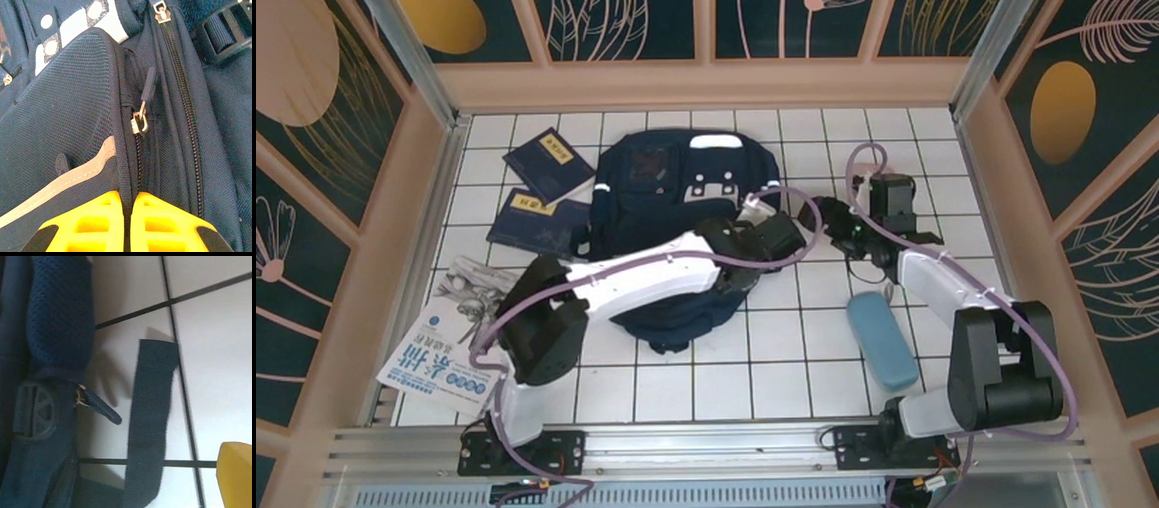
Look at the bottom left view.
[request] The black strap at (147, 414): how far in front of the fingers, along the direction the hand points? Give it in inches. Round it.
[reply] About 4 in, forward only.
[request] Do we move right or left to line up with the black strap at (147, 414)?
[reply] Right, I think.
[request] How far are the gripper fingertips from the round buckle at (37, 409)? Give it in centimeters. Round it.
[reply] Estimated at 9 cm.
